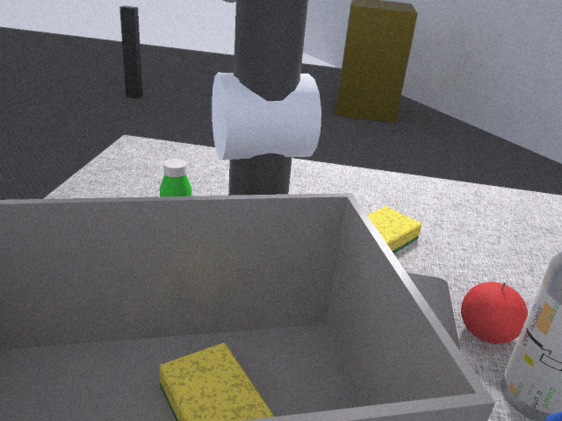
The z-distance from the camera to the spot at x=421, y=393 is fourteen inches.
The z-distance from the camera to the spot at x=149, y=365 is twenty inches.
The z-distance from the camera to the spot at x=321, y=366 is twenty-one inches.
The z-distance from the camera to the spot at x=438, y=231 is thirty-two inches.
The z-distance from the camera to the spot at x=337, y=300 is twenty-one inches.
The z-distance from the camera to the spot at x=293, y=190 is thirty-five inches.
